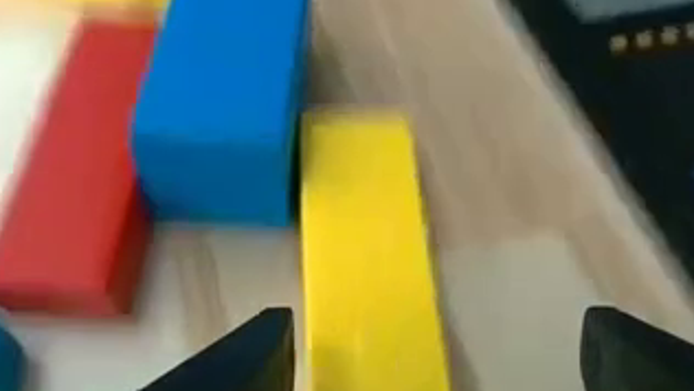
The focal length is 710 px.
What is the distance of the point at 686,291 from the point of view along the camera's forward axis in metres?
0.153

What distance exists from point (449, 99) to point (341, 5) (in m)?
0.045

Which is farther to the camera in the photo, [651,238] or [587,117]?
[587,117]

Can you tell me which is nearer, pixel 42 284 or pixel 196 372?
pixel 196 372

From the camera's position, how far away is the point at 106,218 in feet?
0.450

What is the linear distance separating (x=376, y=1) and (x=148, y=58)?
73 millimetres

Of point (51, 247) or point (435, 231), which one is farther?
point (435, 231)

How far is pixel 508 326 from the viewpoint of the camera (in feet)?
0.479

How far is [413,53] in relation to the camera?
0.637ft

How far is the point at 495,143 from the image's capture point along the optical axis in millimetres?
176

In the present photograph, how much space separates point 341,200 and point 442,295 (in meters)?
0.030

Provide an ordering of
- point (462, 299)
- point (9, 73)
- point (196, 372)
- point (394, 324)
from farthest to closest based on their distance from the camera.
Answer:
point (9, 73), point (462, 299), point (394, 324), point (196, 372)

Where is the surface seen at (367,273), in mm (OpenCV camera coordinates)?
(4, 15, 134)

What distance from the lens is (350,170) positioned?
14.9 centimetres

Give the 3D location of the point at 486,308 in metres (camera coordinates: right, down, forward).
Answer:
(0.029, 0.024, 0.148)

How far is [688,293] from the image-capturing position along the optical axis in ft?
0.502

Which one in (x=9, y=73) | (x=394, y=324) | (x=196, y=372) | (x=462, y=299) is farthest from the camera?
(x=9, y=73)

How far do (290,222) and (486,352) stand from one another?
0.162ft

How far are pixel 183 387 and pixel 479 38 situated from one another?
14.9 cm

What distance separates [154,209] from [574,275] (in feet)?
0.300

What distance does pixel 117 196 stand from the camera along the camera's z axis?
0.140 metres

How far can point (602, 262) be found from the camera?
0.514 feet

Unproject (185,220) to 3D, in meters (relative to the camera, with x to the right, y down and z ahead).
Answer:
(-0.034, 0.005, 0.154)
